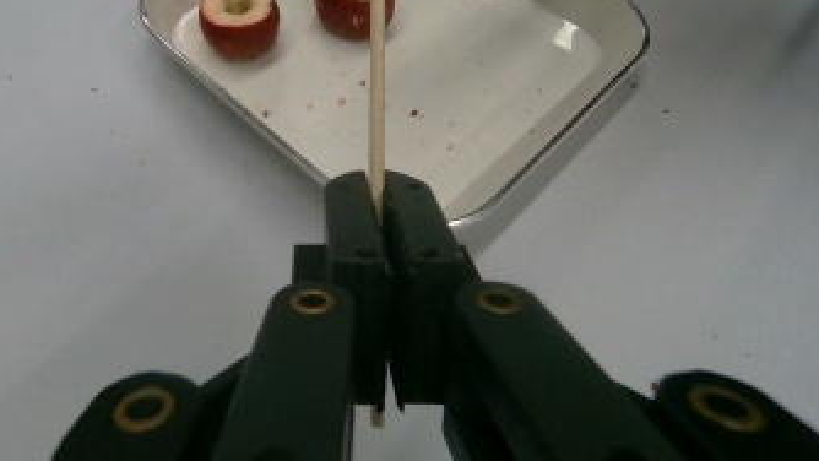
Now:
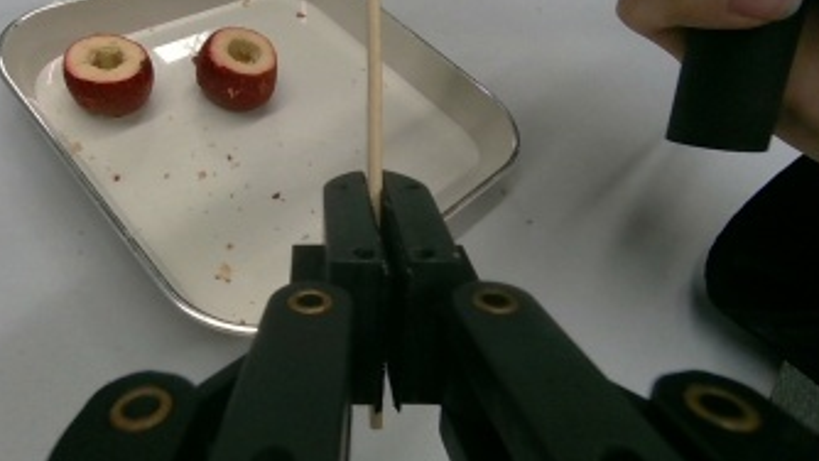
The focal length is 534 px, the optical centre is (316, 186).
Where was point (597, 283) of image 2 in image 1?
[746, 162]
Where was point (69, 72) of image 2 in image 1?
[209, 21]
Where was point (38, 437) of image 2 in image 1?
[255, 336]
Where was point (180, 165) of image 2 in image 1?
[319, 95]
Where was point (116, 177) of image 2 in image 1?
[265, 113]
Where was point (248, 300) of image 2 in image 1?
hidden
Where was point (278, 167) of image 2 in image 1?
[409, 87]
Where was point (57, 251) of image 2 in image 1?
[230, 183]
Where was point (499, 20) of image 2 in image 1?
out of view
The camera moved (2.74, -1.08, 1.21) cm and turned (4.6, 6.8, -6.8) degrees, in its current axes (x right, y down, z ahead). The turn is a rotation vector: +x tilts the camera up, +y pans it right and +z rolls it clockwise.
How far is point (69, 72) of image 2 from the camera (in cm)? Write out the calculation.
In image 1: (209, 21)
Lens distortion: small
Corrected for the turn = (209, 21) rotated by (-4.6, -6.8, 6.8) degrees = (163, 48)
Parallax in x = 163 - 69 = 94 px
Pixels from centre = 163 - 316 = -153 px
Depth = (focal length * move right - pixels from centre * move ahead) / parallax = (534 * 2.74 - (-153) * 1.21) / 94 = (1463.16 - (-185.13)) / 94 = 1648.29 / 94 = 17.5 cm
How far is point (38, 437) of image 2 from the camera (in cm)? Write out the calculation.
In image 1: (255, 336)
Lens distortion: small
Corrected for the turn = (255, 336) rotated by (-4.6, -6.8, 6.8) degrees = (166, 375)
Parallax in x = 166 - 38 = 128 px
Pixels from centre = 166 - 316 = -150 px
Depth = (focal length * move right - pixels from centre * move ahead) / parallax = (534 * 2.74 - (-150) * 1.21) / 128 = (1463.16 - (-181.5)) / 128 = 1644.66 / 128 = 12.8 cm
